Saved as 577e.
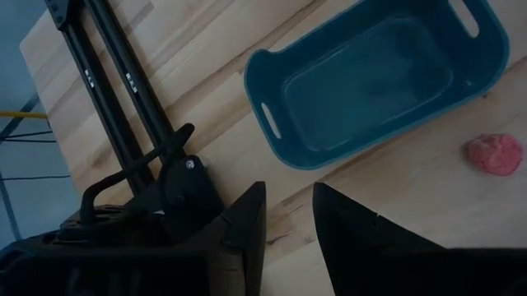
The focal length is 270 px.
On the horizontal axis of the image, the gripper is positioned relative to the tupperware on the left.
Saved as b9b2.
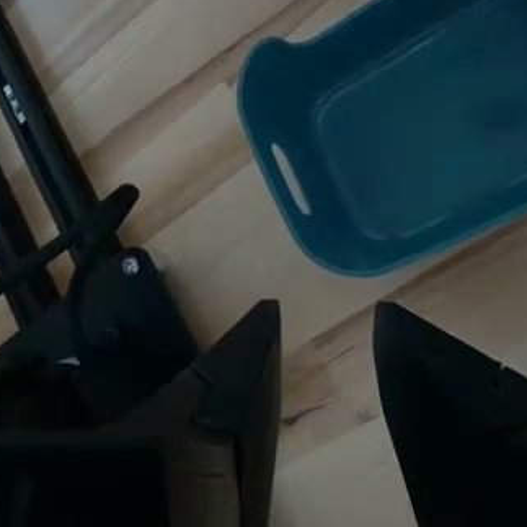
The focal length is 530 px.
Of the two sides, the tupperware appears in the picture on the right.
